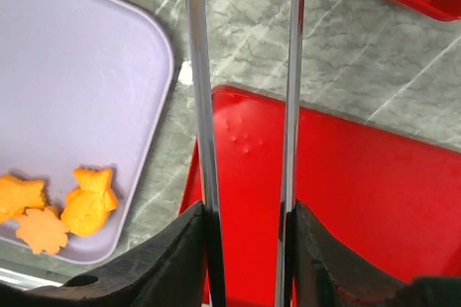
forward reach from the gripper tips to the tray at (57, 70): 14 centimetres.
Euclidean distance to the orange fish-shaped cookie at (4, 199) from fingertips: 25 centimetres.
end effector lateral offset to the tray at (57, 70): 14 centimetres left.
